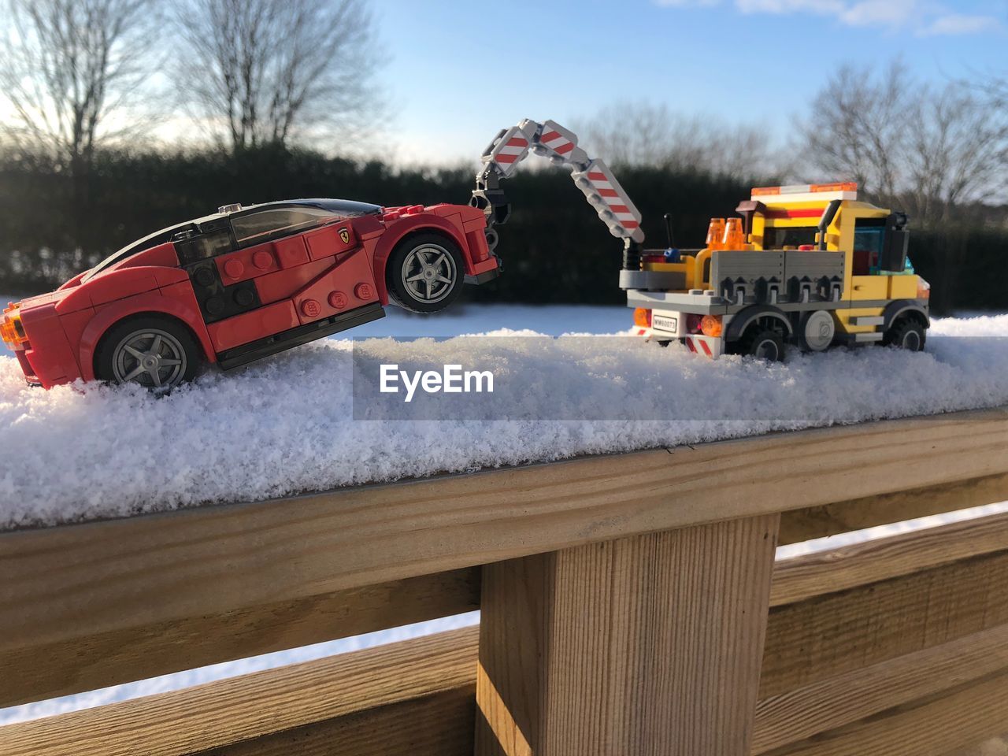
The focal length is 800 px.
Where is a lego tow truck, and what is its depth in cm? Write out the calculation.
Location: (745, 260)
Edges: (479, 183), (926, 313)
Apparent span = √((926 − 479)² + (313 − 183)²) = 466 px
True span ≈ 16.0 cm
Depth = focal length × true span ÷ apparent span = 800 × 16.0 ÷ 466 = 27.5 cm
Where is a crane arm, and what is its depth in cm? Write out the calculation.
Location: (557, 154)
Edges: (484, 152), (639, 213)
Apparent span = √((639 − 484)² + (213 − 152)²) = 167 px
True span ≈ 5.1 cm
Depth = focal length × true span ÷ apparent span = 800 × 5.1 ÷ 167 = 24.4 cm
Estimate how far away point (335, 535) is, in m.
0.157
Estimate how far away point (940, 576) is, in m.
0.271
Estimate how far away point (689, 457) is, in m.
0.187
